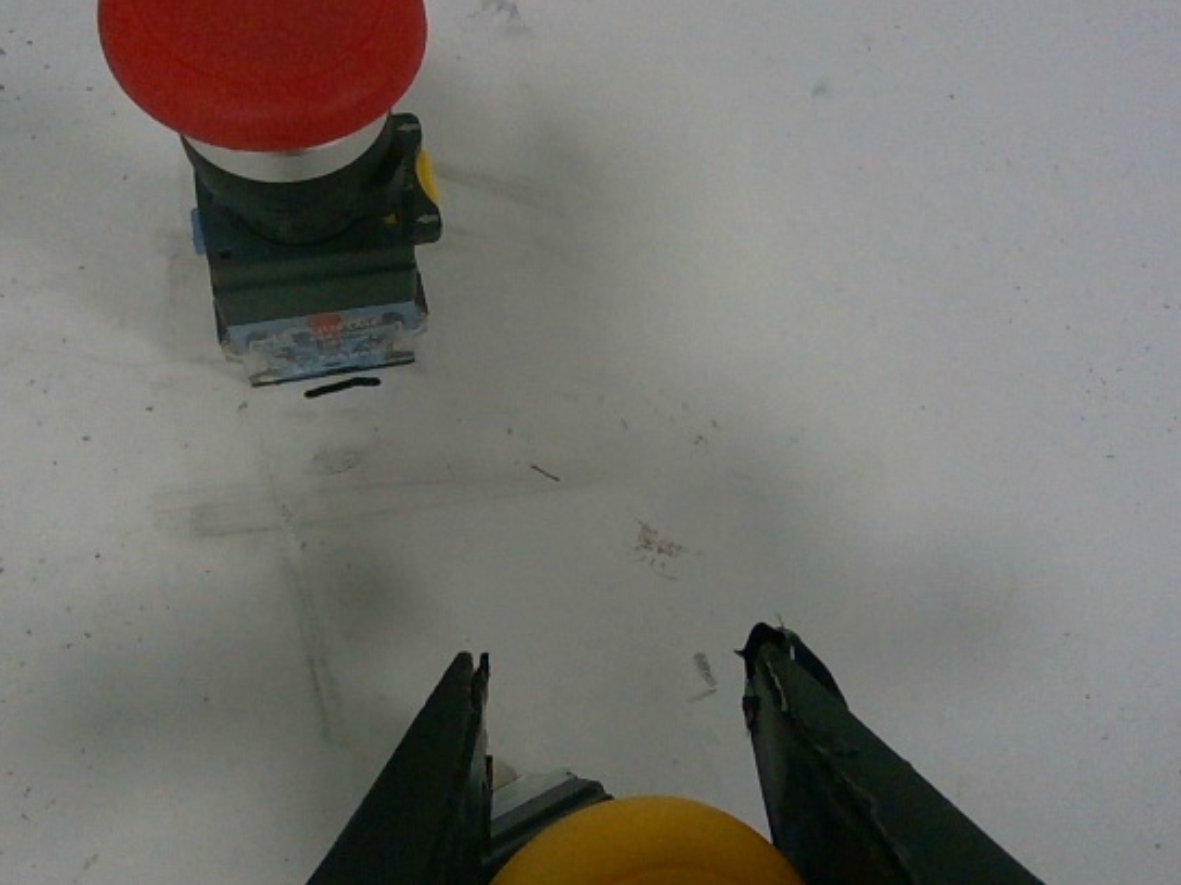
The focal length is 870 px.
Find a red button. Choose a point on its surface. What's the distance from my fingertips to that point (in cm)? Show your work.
Where the fingertips would meet: pixel (577, 664), depth ~ 10.0 cm
Red button: pixel (263, 46), depth ~ 10.2 cm
Ahead = object depth - fingertip depth = 10.2 - 10.0 = 0.2 cm
Right of the fingertips ~ -3.7 cm
Down from the fingertips ~ -7.3 cm
Distance = sqrt(ahead**2 + right**2 + down**2) = sqrt(0.2**2 + (-3.7)**2 + (-7.3)**2) = 8.2 cm
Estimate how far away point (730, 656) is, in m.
0.160
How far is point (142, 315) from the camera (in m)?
0.167
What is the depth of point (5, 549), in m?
0.151
